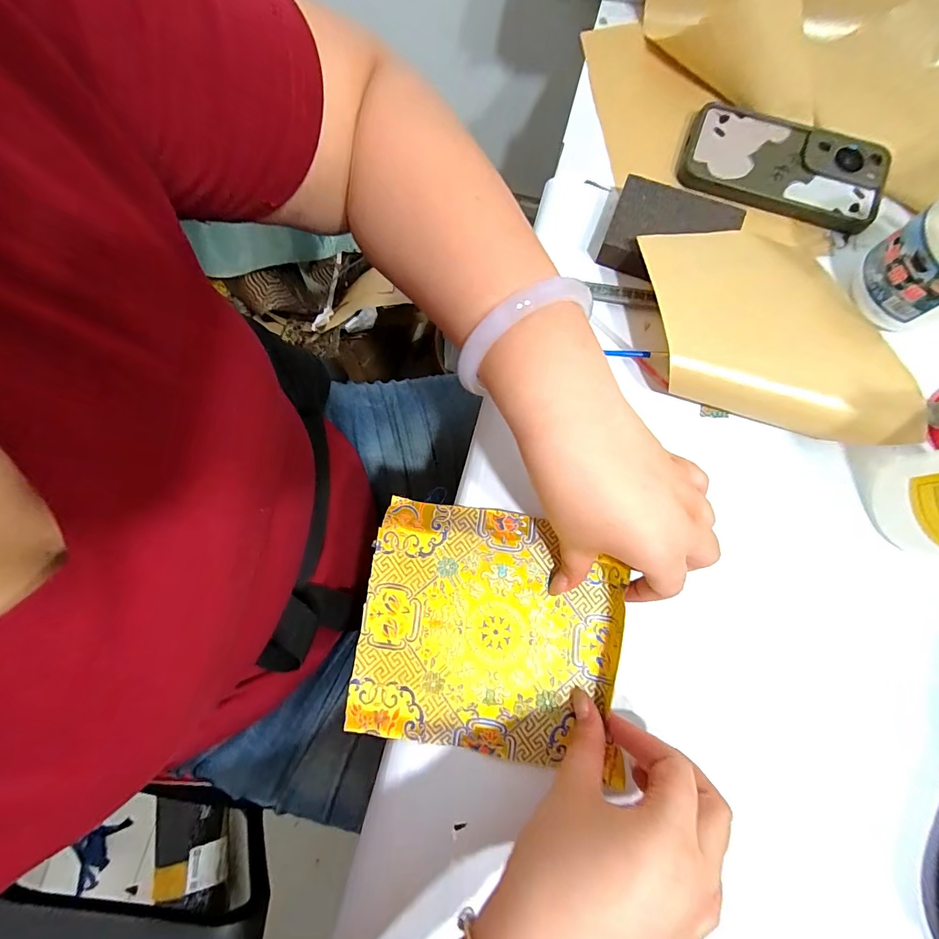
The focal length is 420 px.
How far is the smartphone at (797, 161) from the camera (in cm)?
35.4
